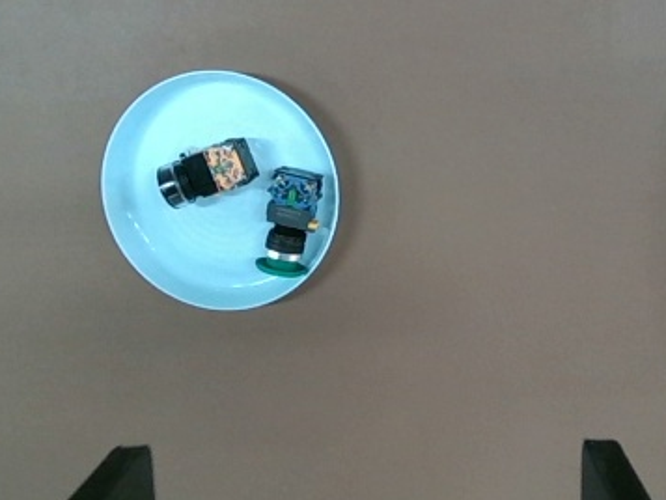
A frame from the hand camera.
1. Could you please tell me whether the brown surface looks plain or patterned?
Plain, without a pattern
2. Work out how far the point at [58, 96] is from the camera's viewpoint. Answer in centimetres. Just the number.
58.6
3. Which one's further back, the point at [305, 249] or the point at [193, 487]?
point at [193, 487]
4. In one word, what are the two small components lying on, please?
Plate
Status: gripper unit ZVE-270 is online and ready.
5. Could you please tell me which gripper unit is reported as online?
ZVE-270
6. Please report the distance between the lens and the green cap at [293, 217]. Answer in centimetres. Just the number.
54.0
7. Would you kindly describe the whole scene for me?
A round, light blue plate sits on a plain brown surface, toward the upper left of the view. Two small components that look like push-button switches lie on it, one with an orange section and the other with a blue section and a green end. Two dark gripper fingers show at the bottom edge of the photo.
